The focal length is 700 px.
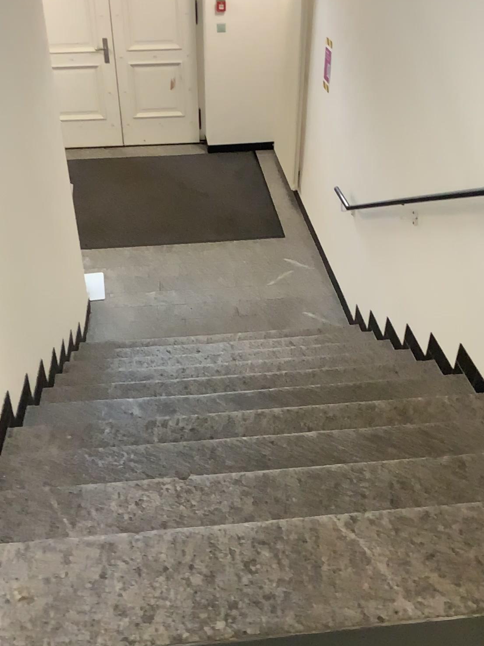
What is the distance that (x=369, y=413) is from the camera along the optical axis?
2724mm

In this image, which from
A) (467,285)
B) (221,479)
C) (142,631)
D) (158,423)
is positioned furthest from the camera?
(467,285)

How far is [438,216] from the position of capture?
336 centimetres

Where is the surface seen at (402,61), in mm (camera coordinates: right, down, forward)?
(844, -1376, 3681)

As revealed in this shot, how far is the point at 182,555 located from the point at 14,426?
4.08 ft

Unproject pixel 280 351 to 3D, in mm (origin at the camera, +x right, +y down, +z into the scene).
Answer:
(228, 167, 4144)

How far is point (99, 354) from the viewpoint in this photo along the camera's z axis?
422 centimetres

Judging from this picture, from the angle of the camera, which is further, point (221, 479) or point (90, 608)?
point (221, 479)

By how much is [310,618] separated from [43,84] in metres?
3.11

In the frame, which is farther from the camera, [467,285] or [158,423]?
[467,285]

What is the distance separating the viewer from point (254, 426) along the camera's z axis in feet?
8.66

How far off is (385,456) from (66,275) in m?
2.33

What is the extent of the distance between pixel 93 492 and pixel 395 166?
261 centimetres

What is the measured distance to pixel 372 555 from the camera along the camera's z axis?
5.38 feet

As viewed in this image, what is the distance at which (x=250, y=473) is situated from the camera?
7.05 feet

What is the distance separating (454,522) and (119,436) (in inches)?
49.7

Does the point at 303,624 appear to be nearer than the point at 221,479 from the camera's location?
Yes

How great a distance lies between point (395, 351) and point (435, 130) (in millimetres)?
1292

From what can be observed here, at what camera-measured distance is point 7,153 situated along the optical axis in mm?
2784

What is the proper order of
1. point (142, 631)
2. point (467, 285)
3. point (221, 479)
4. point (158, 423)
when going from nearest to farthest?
point (142, 631)
point (221, 479)
point (158, 423)
point (467, 285)

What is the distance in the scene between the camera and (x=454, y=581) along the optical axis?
1.58 meters

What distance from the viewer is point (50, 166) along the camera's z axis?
3.74 meters

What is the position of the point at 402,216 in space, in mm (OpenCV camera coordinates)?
(871, -579, 3805)
